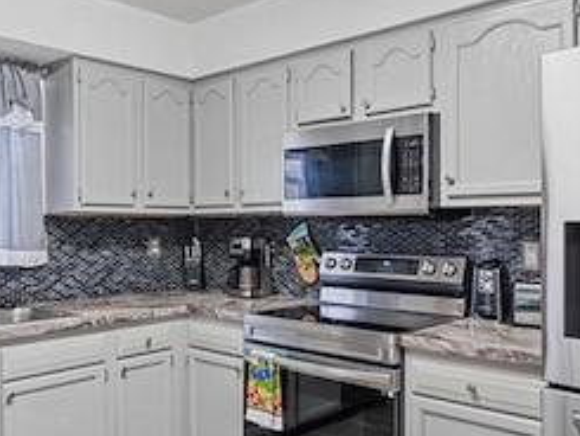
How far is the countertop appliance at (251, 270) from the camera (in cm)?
365.8
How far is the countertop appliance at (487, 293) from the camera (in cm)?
266.0
